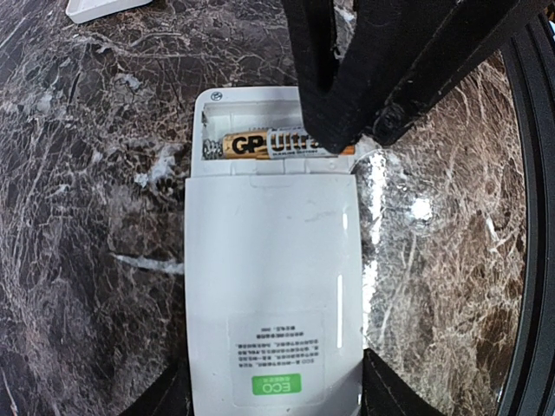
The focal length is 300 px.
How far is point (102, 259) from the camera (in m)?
0.101
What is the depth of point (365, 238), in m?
0.105
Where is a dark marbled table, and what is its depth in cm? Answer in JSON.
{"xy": [87, 217], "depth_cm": 10.4}
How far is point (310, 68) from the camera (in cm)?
6.4
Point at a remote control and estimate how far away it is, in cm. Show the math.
Pixel: (273, 260)
Edge pixels: (184, 251), (361, 251)
Size in pixels = 361 - 184 = 177 px
Physical size: about 5.3 cm
Depth = focal length * physical size / size in pixels = 300 * 5.3 / 177 = 9.0 cm
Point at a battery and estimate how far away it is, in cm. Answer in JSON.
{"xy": [259, 144], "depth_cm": 9.3}
